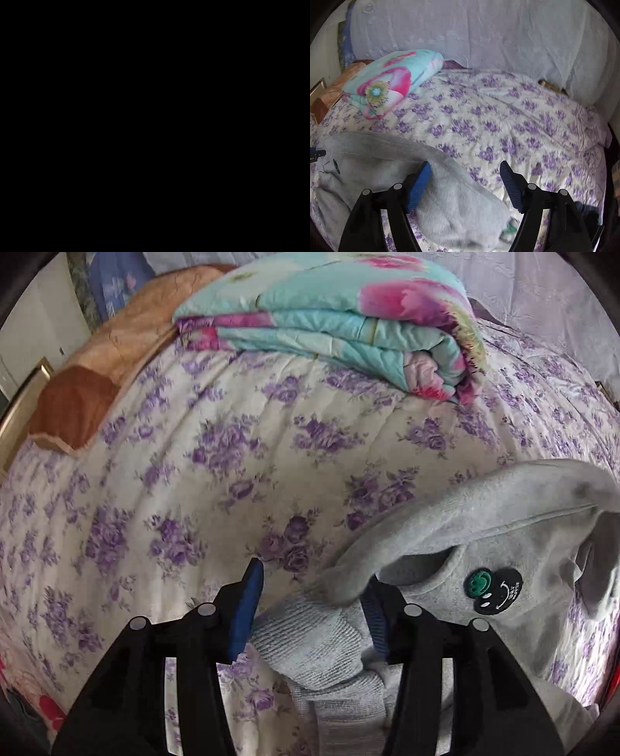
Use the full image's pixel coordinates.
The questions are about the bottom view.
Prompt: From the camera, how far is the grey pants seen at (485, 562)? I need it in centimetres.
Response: 13.5 cm.

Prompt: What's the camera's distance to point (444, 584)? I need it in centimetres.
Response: 13.6 cm.

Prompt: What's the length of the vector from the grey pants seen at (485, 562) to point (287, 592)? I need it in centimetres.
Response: 14.8 cm.

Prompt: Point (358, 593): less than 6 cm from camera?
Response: No.

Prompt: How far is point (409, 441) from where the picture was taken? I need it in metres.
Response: 0.204 m.

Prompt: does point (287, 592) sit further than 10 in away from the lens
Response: No.

